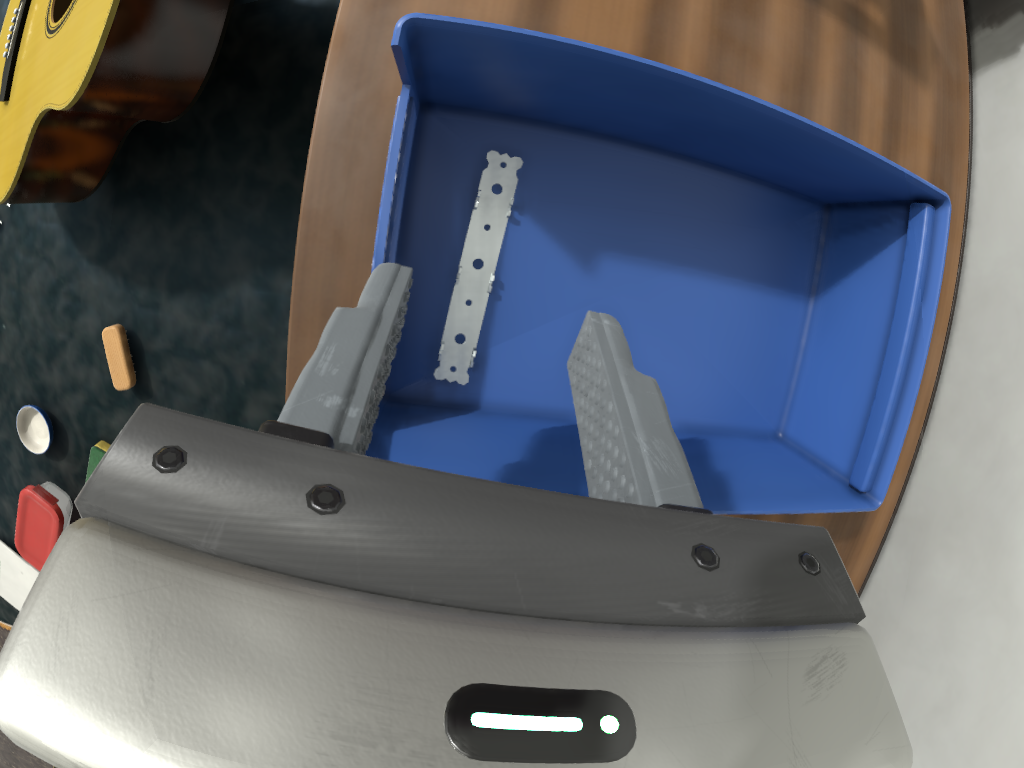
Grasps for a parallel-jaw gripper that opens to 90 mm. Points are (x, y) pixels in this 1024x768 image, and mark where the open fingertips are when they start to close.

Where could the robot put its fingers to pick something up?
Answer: [[102, 345], [144, 342]]

